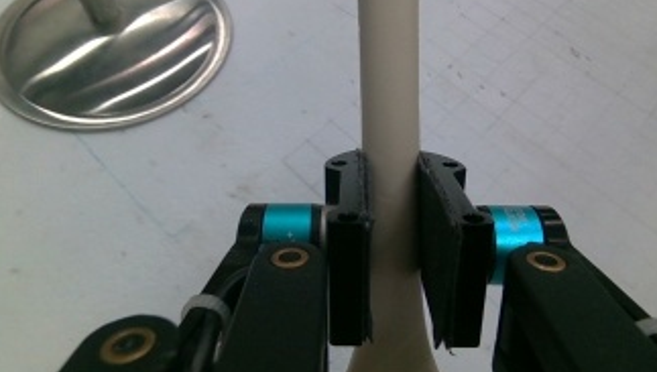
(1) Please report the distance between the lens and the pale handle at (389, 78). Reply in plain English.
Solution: About 9.1 centimetres.
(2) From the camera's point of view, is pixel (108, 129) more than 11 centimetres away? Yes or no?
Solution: Yes
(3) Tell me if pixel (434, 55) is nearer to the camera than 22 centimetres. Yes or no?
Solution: No
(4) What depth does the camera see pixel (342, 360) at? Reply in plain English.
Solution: Pixel (342, 360) sits about 20.6 centimetres away.
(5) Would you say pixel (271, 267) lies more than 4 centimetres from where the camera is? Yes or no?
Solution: Yes
